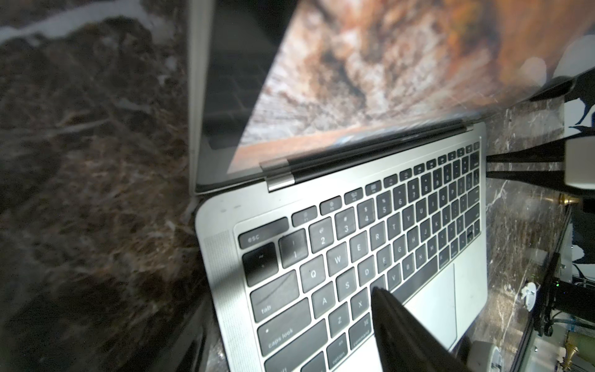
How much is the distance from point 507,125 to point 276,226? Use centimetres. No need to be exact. 39 centimetres.
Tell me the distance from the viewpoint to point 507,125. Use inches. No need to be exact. 12 inches.
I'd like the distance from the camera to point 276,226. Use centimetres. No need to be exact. 10 centimetres.
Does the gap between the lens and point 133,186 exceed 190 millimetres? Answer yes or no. No.
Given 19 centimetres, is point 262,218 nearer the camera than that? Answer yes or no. Yes.
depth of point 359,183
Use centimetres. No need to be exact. 14 centimetres.
